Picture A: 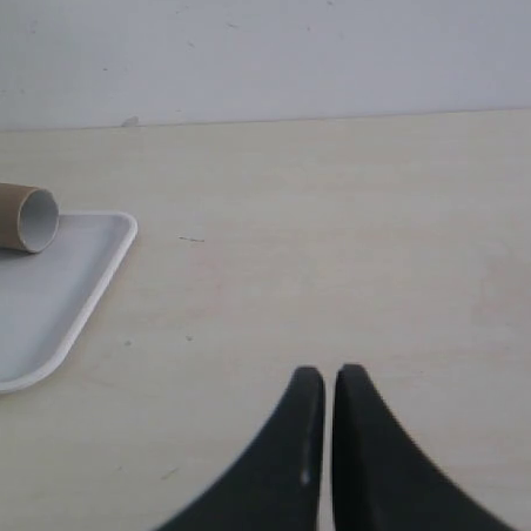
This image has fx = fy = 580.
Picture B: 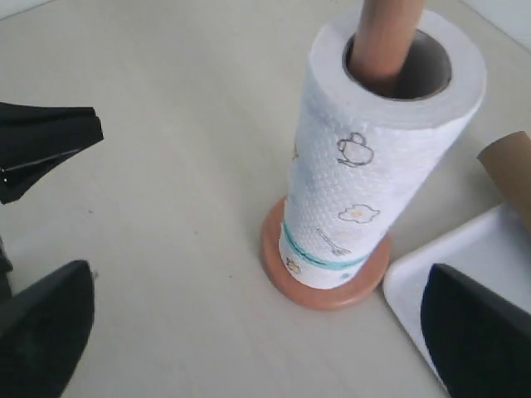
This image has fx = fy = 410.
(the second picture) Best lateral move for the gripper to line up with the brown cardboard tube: right.
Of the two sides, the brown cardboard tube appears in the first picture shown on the left.
